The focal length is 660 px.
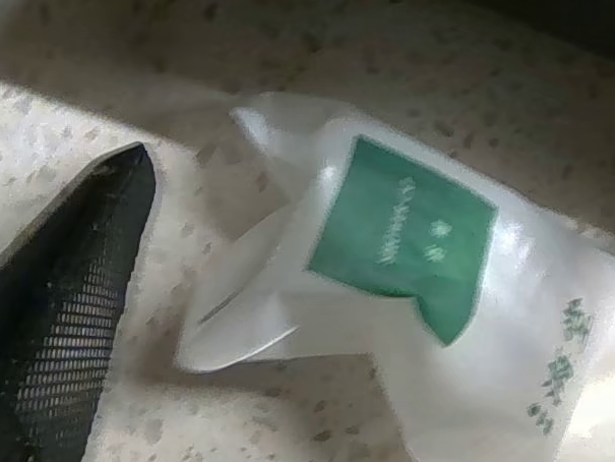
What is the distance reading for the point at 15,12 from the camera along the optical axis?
0.126 m

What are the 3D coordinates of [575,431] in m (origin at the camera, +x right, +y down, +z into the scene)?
(0.060, 0.044, 0.145)

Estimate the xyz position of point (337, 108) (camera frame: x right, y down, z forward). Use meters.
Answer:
(0.006, -0.025, 0.133)

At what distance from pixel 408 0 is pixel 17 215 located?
0.088 m

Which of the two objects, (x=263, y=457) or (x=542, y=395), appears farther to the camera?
(x=263, y=457)

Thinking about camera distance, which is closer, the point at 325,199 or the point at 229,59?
the point at 325,199

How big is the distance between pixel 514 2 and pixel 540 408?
3.00 inches

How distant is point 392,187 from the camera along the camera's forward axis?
0.103 m

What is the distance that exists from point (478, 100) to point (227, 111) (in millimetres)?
52

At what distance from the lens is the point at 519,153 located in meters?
0.140

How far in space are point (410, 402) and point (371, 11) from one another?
76 millimetres

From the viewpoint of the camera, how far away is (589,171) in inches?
5.59

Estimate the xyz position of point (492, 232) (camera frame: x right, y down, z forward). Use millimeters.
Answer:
(31, 0, 109)

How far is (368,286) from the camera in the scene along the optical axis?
9.9 centimetres

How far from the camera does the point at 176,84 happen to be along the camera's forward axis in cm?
13.1

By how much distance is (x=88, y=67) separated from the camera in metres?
0.128

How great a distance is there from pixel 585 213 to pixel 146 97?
0.316 ft

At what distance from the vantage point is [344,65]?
0.437ft

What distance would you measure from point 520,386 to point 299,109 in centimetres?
6.6

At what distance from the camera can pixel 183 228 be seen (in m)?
0.135

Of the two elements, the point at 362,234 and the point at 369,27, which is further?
the point at 369,27
